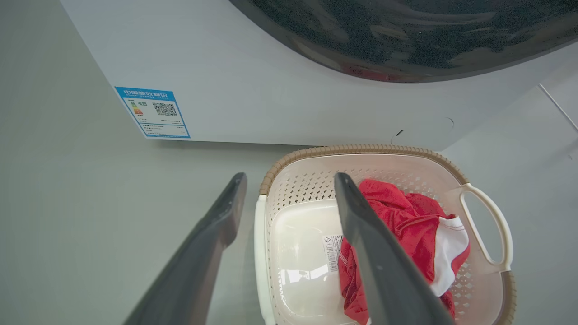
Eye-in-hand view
Input: Please compare the spot at 496,267 and the spot at 124,230 and say which is nearer to the camera.
Output: The spot at 496,267.
Input: What's the range from the camera to the spot at 427,41, in inches? A rough figure will do.
Output: Roughly 8 inches.
Input: Distance of the spot at 124,230 relative to the spot at 142,83, in inches? A rough figure will do.
Output: Roughly 8 inches.
Input: In this photo, does the spot at 473,243 lie less than 8 inches from the point the shot was taken from?
Output: No.
